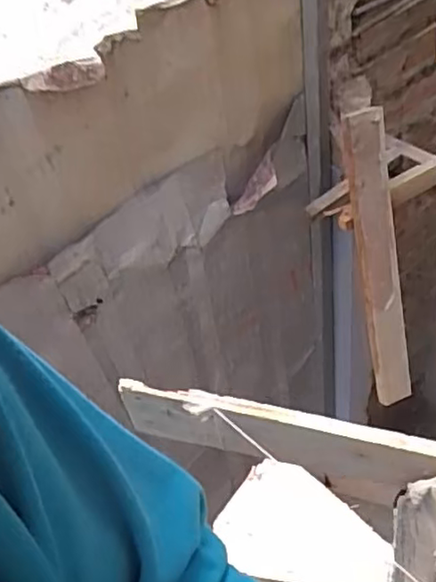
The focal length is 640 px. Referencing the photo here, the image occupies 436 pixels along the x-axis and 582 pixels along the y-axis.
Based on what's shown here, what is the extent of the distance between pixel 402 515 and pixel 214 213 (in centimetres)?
132.0

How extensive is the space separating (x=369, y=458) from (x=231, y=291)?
156.6 cm

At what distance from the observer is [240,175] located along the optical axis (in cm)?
171.1

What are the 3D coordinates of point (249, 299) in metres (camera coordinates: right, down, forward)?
(0.104, 0.042, 1.984)

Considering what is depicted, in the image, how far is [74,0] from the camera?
5.468ft

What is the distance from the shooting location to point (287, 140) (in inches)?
68.20

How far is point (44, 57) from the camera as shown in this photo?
159.4 centimetres

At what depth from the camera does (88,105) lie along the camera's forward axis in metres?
1.321

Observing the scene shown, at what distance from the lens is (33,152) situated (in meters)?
1.302

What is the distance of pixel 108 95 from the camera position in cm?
134.2

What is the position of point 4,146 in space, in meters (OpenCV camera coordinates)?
(-0.371, -0.237, 1.293)

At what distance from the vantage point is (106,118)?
1.374m

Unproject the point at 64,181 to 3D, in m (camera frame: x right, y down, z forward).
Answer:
(-0.284, -0.189, 1.353)

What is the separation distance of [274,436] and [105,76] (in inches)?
39.97

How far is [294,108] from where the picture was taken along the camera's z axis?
5.579 feet
